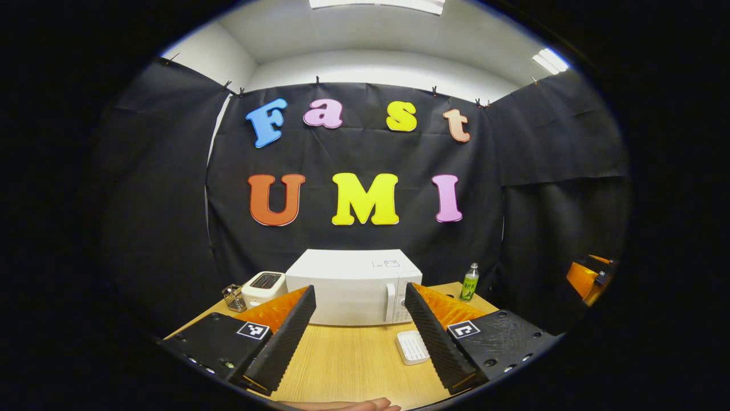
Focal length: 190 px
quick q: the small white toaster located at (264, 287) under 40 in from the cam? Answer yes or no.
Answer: yes
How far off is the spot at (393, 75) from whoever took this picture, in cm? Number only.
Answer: 91.6
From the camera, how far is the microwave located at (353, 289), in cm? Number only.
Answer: 45.9
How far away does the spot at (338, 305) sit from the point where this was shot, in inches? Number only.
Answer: 18.1
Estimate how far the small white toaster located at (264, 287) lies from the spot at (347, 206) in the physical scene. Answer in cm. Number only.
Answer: 56.7
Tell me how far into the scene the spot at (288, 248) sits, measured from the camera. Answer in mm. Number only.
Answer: 853
